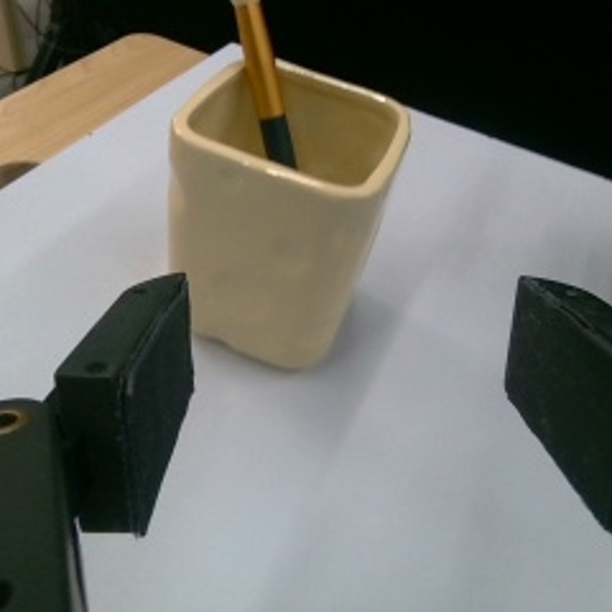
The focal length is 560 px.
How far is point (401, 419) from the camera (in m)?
0.266
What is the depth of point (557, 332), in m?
0.089
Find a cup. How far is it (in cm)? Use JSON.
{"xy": [271, 223], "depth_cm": 20.5}
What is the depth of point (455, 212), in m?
0.382
